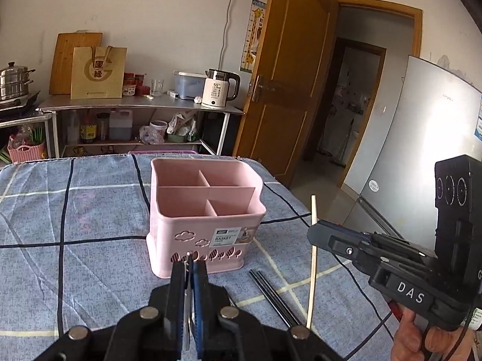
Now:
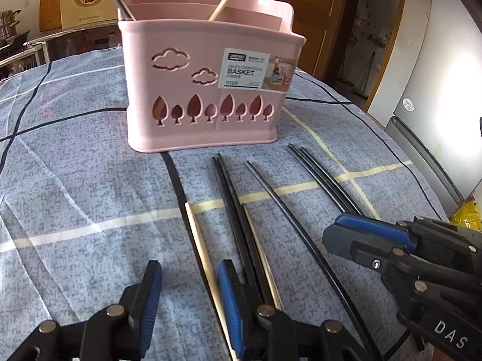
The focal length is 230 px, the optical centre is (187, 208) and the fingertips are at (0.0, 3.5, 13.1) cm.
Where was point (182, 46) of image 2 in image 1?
[192, 229]
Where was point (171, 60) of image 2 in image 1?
[185, 236]
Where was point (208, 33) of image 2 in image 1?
[207, 222]
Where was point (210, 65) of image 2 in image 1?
[206, 237]
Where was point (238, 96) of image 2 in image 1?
[220, 249]
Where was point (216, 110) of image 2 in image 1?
[206, 257]
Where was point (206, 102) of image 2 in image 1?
[201, 253]
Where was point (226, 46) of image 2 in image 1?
[216, 227]
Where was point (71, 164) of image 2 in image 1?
[118, 283]
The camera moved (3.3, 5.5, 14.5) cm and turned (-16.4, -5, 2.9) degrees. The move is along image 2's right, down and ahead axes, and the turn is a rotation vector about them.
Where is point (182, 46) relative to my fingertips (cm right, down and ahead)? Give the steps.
Same point in image 1: (192, 229)
Lens distortion: too large to triangulate
Depth ≈ 12.5 cm
Right of the camera ≈ -0.3 cm
Down from the camera ≈ -10.8 cm
From the fingertips = (right, down, depth) − fingertips = (-0.3, -10.8, 12.5) − (0.0, 3.5, 13.1) = (-0.3, -14.3, -0.6) cm
Is that point where the fingertips would close? no
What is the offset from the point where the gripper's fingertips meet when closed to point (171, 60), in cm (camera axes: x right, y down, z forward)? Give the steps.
Same point in image 1: (185, 236)
Lens distortion: too large to triangulate
Depth ≈ 13.3 cm
Right of the camera ≈ -1.1 cm
Down from the camera ≈ -10.2 cm
From the fingertips = (right, down, depth) − fingertips = (-1.1, -10.2, 13.3) − (0.0, 3.5, 13.1) = (-1.1, -13.7, 0.2) cm
Is that point where the fingertips would close? no
